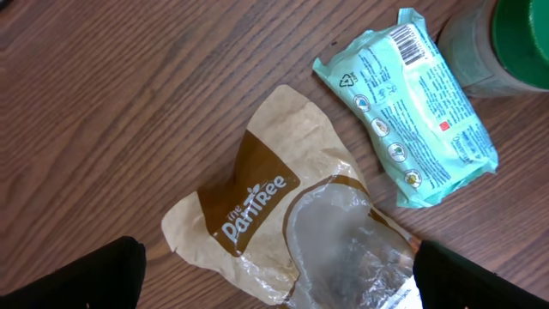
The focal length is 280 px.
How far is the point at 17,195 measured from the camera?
0.797 ft

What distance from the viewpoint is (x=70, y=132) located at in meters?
0.231

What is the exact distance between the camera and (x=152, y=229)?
0.237 metres

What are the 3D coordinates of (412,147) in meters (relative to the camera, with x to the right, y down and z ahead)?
(0.088, -0.005, 0.178)

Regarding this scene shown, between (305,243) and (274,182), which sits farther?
(305,243)

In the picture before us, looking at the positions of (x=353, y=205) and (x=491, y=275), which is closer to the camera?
(x=491, y=275)

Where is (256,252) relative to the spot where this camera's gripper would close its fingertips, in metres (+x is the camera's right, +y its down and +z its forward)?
(-0.012, 0.032, 0.093)

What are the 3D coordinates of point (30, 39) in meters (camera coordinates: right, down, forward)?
(-0.199, -0.094, 0.224)

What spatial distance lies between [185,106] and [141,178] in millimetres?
72

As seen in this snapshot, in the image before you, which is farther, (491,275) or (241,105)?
(241,105)

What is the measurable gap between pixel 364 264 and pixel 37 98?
11.46 inches

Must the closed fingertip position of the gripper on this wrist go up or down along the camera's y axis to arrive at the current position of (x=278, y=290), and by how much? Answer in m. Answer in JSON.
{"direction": "down", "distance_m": 0.061}

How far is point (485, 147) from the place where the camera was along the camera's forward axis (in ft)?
0.598

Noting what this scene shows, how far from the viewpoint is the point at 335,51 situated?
0.206 meters

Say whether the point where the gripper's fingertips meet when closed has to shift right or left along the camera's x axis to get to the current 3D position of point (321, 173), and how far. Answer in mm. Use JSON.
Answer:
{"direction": "right", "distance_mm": 33}

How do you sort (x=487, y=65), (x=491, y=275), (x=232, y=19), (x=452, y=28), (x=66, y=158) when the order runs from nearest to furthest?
(x=491, y=275), (x=487, y=65), (x=452, y=28), (x=232, y=19), (x=66, y=158)

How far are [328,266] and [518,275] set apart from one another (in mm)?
153

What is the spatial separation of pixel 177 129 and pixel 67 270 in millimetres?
166

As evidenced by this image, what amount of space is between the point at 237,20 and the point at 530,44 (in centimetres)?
17.4

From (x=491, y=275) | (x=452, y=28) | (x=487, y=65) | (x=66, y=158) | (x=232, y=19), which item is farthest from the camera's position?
(x=66, y=158)

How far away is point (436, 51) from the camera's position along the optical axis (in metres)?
0.181

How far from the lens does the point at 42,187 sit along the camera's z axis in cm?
24.0

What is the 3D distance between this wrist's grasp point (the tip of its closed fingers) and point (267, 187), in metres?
0.088

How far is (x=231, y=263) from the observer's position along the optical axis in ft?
0.619

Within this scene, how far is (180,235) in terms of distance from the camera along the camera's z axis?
0.205 metres

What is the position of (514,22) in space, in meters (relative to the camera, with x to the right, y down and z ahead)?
(0.110, -0.061, 0.127)

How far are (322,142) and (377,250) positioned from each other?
0.274 feet
